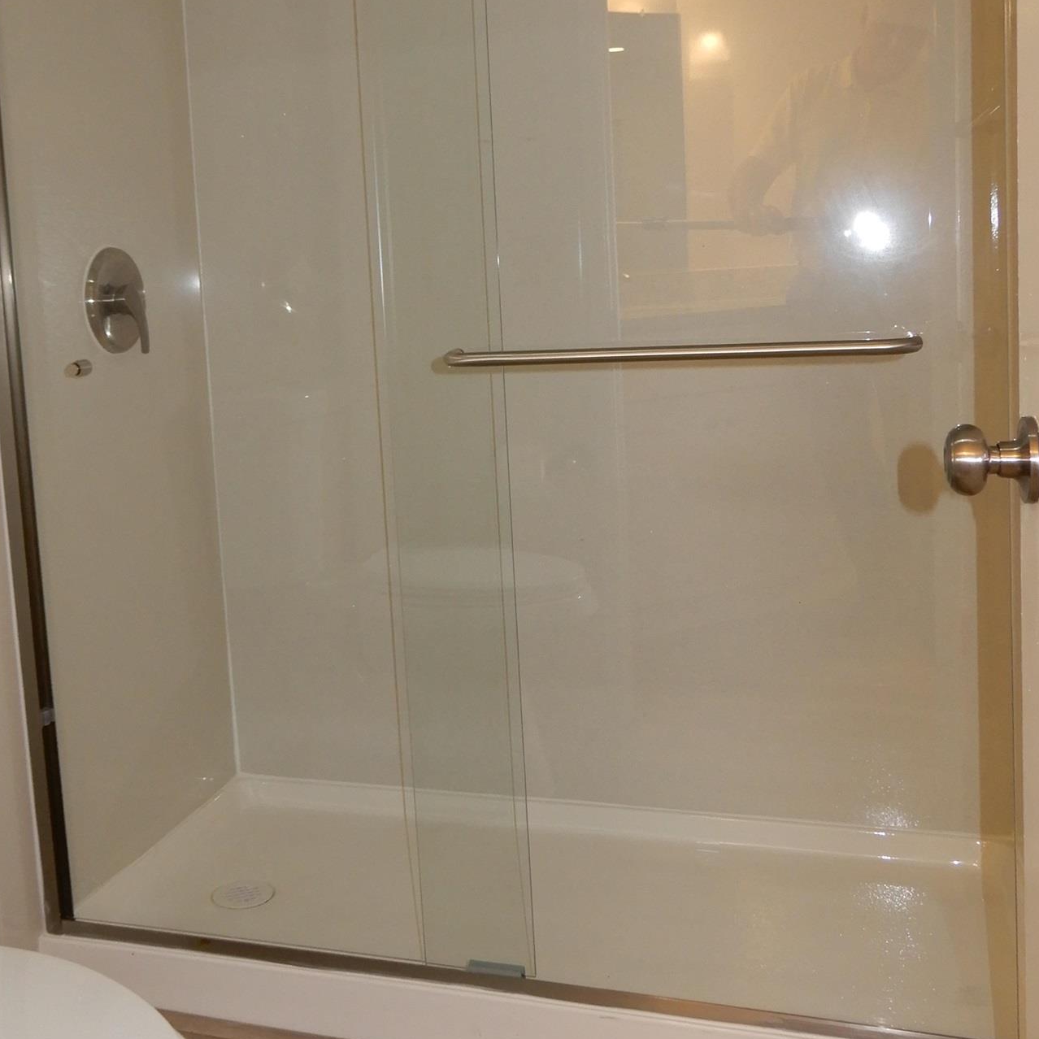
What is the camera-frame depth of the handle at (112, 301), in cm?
224.6
